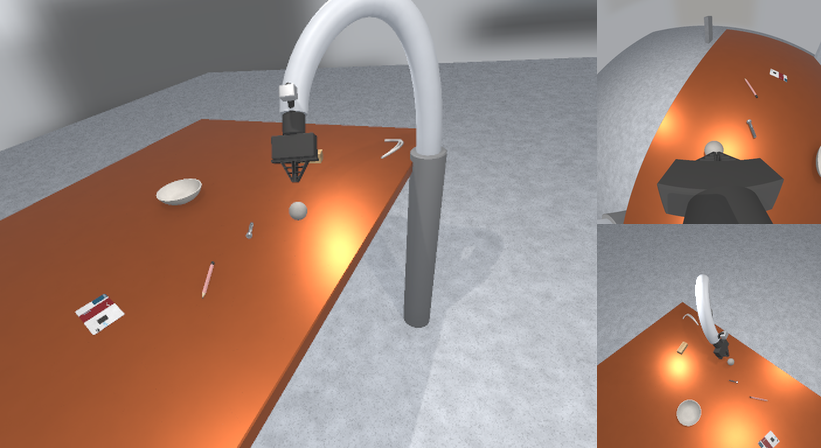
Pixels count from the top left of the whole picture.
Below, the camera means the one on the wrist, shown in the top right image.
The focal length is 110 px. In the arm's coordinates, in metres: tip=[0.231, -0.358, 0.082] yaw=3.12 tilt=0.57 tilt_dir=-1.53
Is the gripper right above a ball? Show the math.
Ball: at (713, 147)
Where the gripper would land: (715, 162)
Gap right in the picture ≈ -0.005 m
Gap up in the picture ≈ 0.024 m
Picture right, in the arm's axes = (cos(yaw), sin(yaw)) = (cos(3.12), sin(3.12)) = (-1.000, 0.022)
Picture up, in the arm's axes = (-sin(yaw), cos(yaw)) = (-0.022, -1.000)
Move = gap right · picture right + gap up · picture up = -0.005 · (-1.000, 0.022) + 0.024 · (-0.022, -1.000) = (0.004, -0.024) m
Goal = tip + move = (0.231, -0.358) + (0.004, -0.024) = (0.235, -0.382) m
Distance to move = √(0.004² + (-0.024)²) = 0.024 m
Lined up (within 0.02 m)? 0.024 ≥ 0.02, so no
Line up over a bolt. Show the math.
Bolt: at (751, 128)
Where the gripper would land: (715, 162)
Gap right in the picture ≈ 0.089 m
Gap up in the picture ≈ 0.077 m
Picture right, in the arm's axes = (cos(yaw), sin(yaw)) = (cos(3.12), sin(3.12)) = (-1.000, 0.022)
Picture up, in the arm's axes = (-sin(yaw), cos(yaw)) = (-0.022, -1.000)
Move = gap right · picture right + gap up · picture up = 0.089 · (-1.000, 0.022) + 0.077 · (-0.022, -1.000) = (-0.091, -0.075) m
Goal = tip + move = (0.231, -0.358) + (-0.091, -0.075) = (0.140, -0.433) m
Distance to move = √((-0.091)² + (-0.075)²) = 0.118 m
Lined up before the move (within 0.02 m)? 0.118 ≥ 0.02, so no
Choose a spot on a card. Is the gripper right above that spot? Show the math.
Card: at (778, 75)
Where the gripper would land: (715, 162)
Gap right in the picture ≈ 0.284 m
Gap up in the picture ≈ 0.318 m
Picture right, in the arm's axes = (cos(yaw), sin(yaw)) = (cos(3.12), sin(3.12)) = (-1.000, 0.022)
Picture up, in the arm's axes = (-sin(yaw), cos(yaw)) = (-0.022, -1.000)
Move = gap right · picture right + gap up · picture up = 0.284 · (-1.000, 0.022) + 0.318 · (-0.022, -1.000) = (-0.291, -0.312) m
Goal = tip + move = (0.231, -0.358) + (-0.291, -0.312) = (-0.060, -0.670) m
Distance to move = √((-0.291)² + (-0.312)²) = 0.427 m
Lined up (within 0.02 m)? 0.427 ≥ 0.02, so no
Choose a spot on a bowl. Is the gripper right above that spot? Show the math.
Bowl: at (820, 156)
Where the gripper would land: (715, 162)
Gap right in the picture ≈ 0.329 m
Gap up in the picture ≈ -0.037 m, after correcting for the viewing angle (in raw pixels, the point is above the landing spot)
Picture right, in the arm's axes = (cos(yaw), sin(yaw)) = (cos(3.12), sin(3.12)) = (-1.000, 0.022)
Picture up, in the arm's axes = (-sin(yaw), cos(yaw)) = (-0.022, -1.000)
Move = gap right · picture right + gap up · picture up = 0.329 · (-1.000, 0.022) + (-0.037) · (-0.022, -1.000) = (-0.328, 0.044) m
Goal = tip + move = (0.231, -0.358) + (-0.328, 0.044) = (-0.097, -0.314) m
Distance to move = √((-0.328)² + 0.044²) = 0.331 m
Lined up (within 0.02 m)? 0.331 ≥ 0.02, so no
